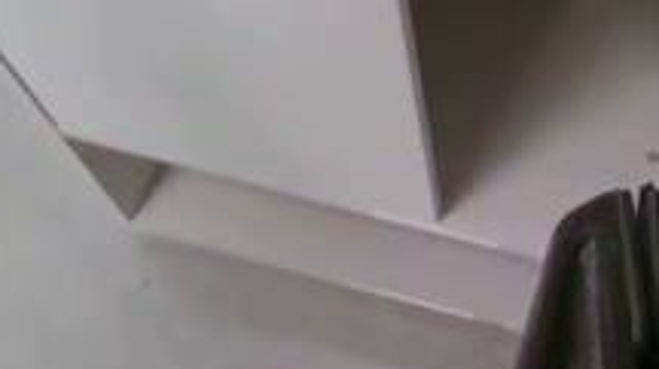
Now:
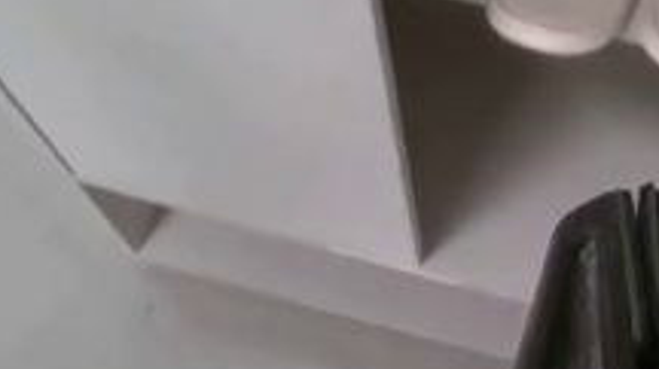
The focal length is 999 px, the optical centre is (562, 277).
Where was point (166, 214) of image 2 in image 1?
[164, 175]
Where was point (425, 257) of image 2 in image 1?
[444, 214]
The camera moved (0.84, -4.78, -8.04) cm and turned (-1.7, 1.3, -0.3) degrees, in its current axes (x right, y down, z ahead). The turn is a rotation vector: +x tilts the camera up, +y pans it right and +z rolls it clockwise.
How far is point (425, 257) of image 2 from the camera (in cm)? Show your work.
Match in image 1: (444, 214)
Lens distortion: small
Corrected for the turn = (444, 214) rotated by (1.7, -1.3, 0.3) degrees = (421, 183)
Parallax in y = 183 - 257 = -74 px
Pixels from centre = 183 - 277 = -94 px
Depth = (focal length * move down - pixels from centre * move ahead) / parallax = (999 * (-4.78) - (-94) * (-8.04)) / (-74) = (-4775.22 - 755.76) / (-74) = -5530.98 / (-74) = 74.7 cm
